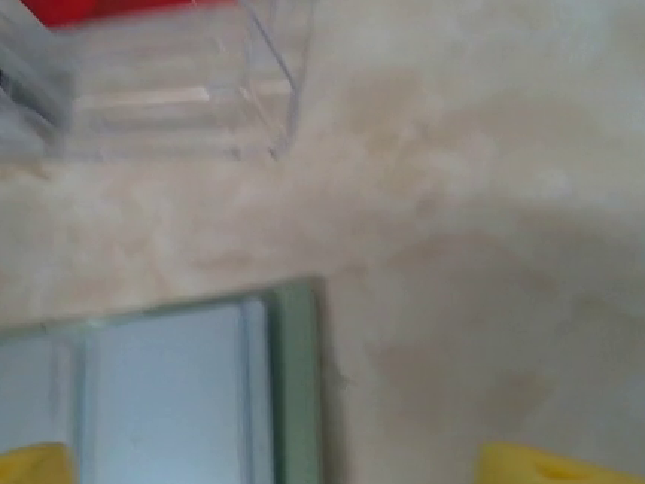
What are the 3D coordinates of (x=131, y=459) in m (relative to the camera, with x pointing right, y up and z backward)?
(-0.056, -0.064, -0.166)

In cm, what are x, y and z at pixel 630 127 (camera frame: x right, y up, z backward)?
(7.5, 2.8, -14.9)

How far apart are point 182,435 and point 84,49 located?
0.470ft

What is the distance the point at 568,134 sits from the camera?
15.4 centimetres

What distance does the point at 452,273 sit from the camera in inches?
6.11

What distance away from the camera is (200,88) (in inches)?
7.95

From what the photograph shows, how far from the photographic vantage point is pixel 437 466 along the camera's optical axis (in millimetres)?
144

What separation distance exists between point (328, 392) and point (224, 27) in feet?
0.393

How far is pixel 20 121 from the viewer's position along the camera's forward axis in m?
0.209

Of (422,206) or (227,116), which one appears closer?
(422,206)

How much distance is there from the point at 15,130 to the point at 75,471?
0.127 metres

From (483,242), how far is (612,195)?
0.032m

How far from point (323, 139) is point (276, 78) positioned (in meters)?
0.030

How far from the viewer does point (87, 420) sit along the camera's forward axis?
6.90 inches

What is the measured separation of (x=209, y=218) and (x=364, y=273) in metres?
0.056

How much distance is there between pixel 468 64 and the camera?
169 millimetres

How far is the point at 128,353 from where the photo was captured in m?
0.177

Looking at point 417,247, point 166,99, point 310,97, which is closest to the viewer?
point 417,247

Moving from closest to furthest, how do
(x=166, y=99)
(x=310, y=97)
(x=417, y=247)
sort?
(x=417, y=247) < (x=310, y=97) < (x=166, y=99)

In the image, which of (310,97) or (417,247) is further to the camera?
(310,97)

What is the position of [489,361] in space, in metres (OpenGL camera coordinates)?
(0.040, -0.029, -0.146)

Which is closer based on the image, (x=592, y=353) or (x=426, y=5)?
(x=592, y=353)

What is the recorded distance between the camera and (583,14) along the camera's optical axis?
161 mm
